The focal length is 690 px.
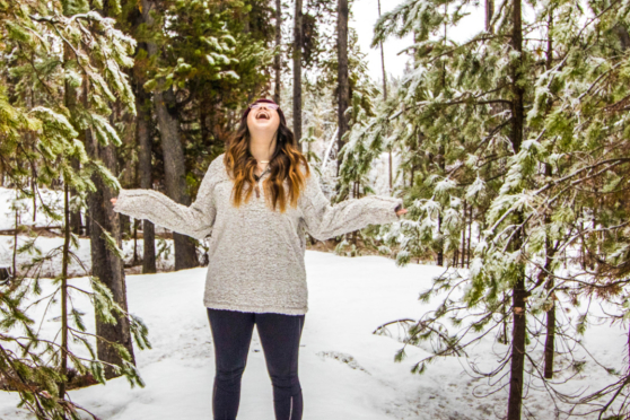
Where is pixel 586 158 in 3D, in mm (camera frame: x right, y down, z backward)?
(1959, -370, -5278)

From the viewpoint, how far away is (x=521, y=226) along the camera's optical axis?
513 cm

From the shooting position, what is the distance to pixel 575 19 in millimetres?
4787

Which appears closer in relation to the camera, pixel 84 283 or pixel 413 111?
pixel 413 111

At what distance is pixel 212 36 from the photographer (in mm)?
12462

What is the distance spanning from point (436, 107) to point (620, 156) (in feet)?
9.23

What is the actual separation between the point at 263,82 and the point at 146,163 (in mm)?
3126

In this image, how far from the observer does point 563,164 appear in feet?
19.1

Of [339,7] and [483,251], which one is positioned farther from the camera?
[339,7]

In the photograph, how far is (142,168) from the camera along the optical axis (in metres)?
14.3

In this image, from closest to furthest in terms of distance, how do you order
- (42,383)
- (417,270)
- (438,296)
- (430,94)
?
(42,383) < (430,94) < (438,296) < (417,270)

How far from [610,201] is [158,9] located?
653 cm

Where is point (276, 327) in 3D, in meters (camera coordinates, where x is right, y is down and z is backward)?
(-0.25, 0.73, -4.23)

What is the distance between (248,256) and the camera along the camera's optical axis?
4.21 meters

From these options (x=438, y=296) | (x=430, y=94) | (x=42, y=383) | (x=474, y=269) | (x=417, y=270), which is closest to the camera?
(x=42, y=383)

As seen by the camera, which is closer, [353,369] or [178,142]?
[353,369]

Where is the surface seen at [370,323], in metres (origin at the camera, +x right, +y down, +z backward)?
(0.81, 1.72, -10.47)

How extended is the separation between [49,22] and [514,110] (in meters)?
4.74

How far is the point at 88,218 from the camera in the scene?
718 cm

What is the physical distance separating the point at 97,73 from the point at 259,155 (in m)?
1.65

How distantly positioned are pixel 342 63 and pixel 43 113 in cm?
1137

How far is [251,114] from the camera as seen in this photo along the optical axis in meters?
4.33

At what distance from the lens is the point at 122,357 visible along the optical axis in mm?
5422
